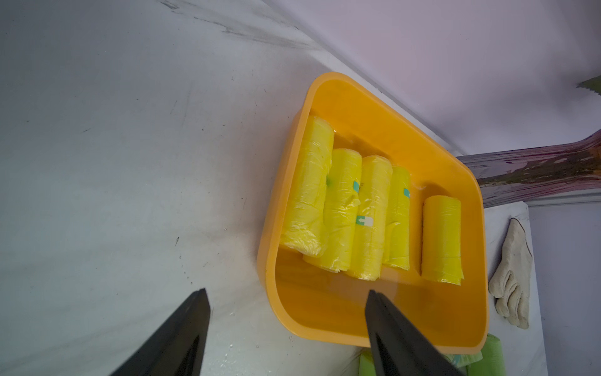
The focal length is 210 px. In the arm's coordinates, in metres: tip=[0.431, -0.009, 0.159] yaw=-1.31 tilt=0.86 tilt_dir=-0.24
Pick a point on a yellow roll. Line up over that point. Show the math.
Yellow roll: pixel (441, 243)
Spot straight below the gripper: (231, 272)
Offset right in the picture ≈ 0.308 m
Offset up in the picture ≈ 0.025 m
Picture right, in the arm's axes = (cos(yaw), sin(yaw)) = (cos(-1.31), sin(-1.31)) = (0.258, -0.966)
Picture up, in the arm's axes = (-sin(yaw), cos(yaw)) = (0.966, 0.258)
Move = offset right × picture right + offset up × picture up = 0.308 × (0.258, -0.966) + 0.025 × (0.966, 0.258) = (0.104, -0.291) m
New position = tip + move = (0.431, -0.009) + (0.104, -0.291) = (0.535, -0.300) m
Distance to move = √(0.104² + (-0.291)²) = 0.309 m
Lined up to begin with (within 0.02 m)? 0.309 ≥ 0.02, so no
